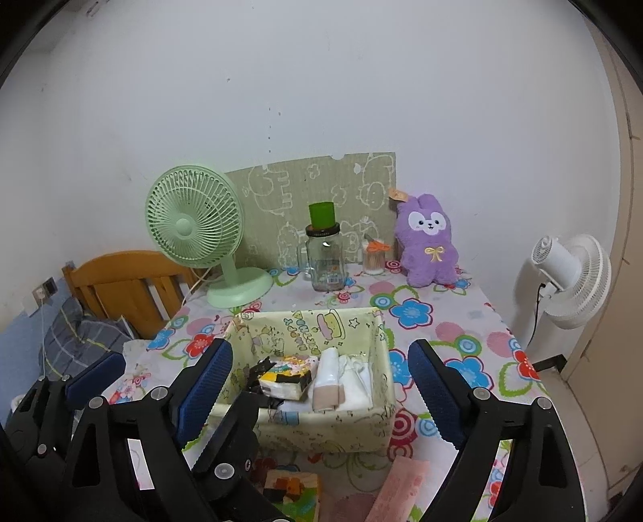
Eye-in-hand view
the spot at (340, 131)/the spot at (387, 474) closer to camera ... spot at (387, 474)
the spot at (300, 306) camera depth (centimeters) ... 50.9
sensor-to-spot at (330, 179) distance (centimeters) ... 57.0
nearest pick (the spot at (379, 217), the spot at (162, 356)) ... spot at (162, 356)
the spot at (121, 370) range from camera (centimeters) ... 12.0
